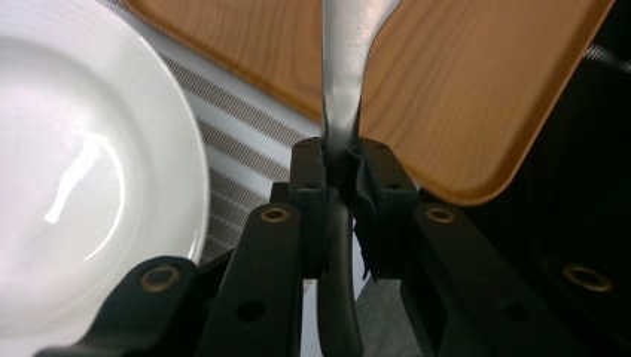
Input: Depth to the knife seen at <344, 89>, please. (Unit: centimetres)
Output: 9.4 centimetres
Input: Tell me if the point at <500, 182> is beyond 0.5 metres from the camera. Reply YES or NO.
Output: NO
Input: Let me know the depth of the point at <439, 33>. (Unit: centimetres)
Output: 20.3 centimetres
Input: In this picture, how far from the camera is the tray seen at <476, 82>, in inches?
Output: 8.2 inches
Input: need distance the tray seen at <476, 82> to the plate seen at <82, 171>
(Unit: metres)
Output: 0.245 metres
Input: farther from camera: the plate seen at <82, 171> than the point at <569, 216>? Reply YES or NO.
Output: NO
